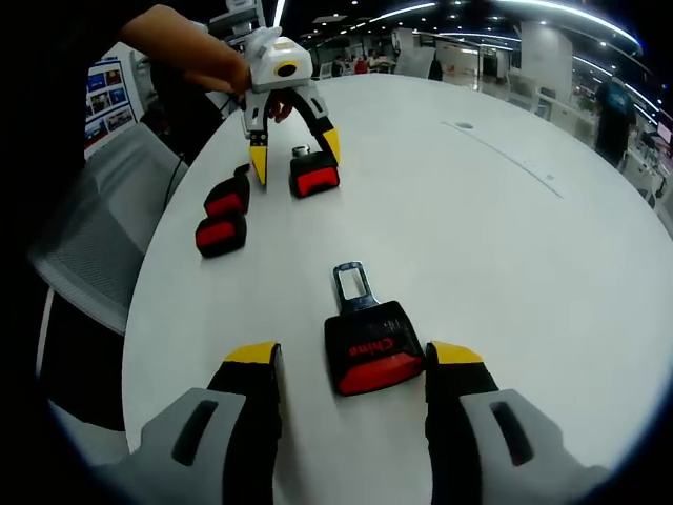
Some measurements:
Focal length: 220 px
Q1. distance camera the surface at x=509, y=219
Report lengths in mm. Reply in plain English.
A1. The distance between the lens and the surface at x=509, y=219 is 179 millimetres.

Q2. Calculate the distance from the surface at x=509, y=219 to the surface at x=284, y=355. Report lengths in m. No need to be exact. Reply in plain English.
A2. The segment joining the surface at x=509, y=219 and the surface at x=284, y=355 has a length of 0.24 metres.

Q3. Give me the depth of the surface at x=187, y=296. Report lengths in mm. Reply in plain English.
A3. The distance from the camera to the surface at x=187, y=296 is 173 millimetres.

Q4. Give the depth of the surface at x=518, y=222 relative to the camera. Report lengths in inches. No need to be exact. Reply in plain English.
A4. Looking through the camera, the surface at x=518, y=222 is about 7 inches away.

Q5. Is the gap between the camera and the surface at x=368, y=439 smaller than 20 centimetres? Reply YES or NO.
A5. YES.

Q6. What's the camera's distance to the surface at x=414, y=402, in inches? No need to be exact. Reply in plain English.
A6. The camera sees the surface at x=414, y=402 at a depth of 4 inches.

